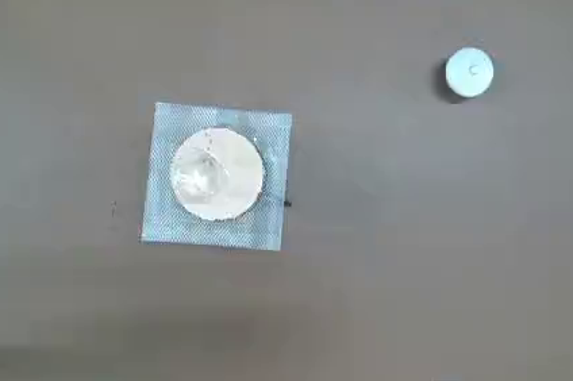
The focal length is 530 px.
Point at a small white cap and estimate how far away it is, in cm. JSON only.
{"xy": [468, 66], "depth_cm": 57.0}
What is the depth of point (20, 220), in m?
0.606
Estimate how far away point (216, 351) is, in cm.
61.0
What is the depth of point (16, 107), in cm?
60.3
